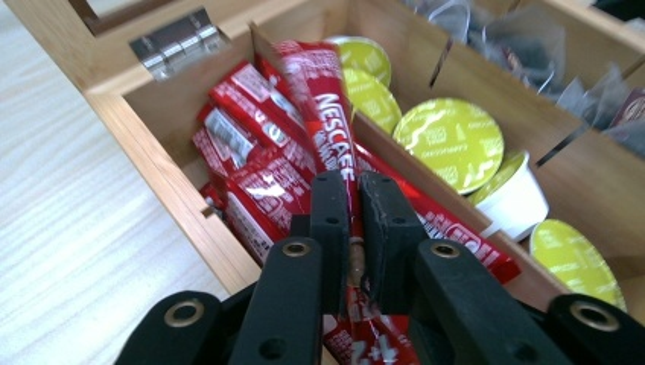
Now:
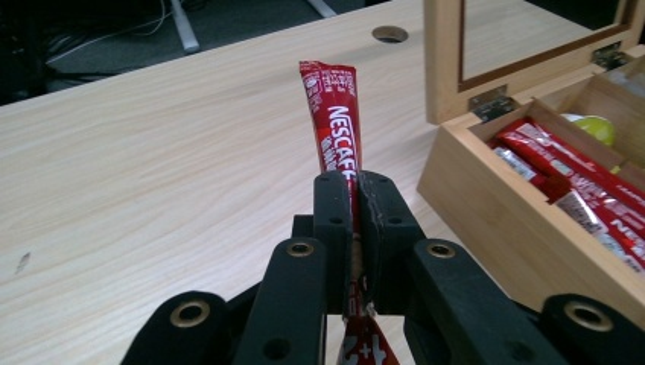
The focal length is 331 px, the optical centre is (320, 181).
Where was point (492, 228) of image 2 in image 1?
hidden
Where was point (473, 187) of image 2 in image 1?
hidden
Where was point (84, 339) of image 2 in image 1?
out of view
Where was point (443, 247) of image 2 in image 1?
on the gripper
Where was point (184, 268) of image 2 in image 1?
out of view
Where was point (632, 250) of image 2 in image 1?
hidden
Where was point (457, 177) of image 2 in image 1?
hidden
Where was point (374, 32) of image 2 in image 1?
out of view
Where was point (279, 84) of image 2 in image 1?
out of view
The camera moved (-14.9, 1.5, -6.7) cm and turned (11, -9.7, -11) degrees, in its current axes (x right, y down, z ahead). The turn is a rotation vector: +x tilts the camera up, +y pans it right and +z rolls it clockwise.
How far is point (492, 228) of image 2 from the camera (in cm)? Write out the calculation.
In image 1: hidden, so can't triangulate
Depth by eye: about 21.5 cm
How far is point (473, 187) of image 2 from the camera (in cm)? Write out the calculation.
In image 1: hidden, so can't triangulate
Depth by eye: about 21.7 cm
